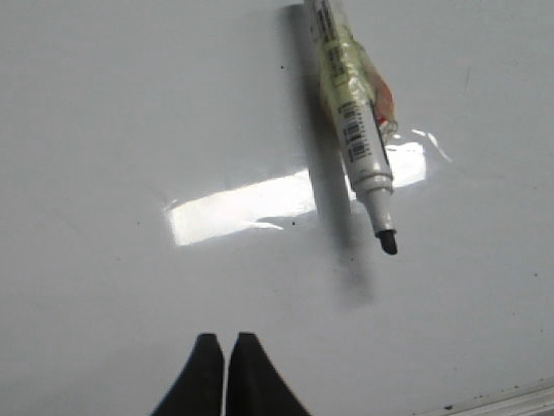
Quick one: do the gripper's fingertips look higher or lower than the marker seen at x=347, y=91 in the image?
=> lower
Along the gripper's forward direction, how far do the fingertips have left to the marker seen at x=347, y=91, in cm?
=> 10.7
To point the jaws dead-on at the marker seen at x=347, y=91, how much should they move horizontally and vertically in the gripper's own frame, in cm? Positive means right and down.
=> (4.9, -5.1)
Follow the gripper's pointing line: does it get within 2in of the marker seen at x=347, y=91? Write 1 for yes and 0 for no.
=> 0
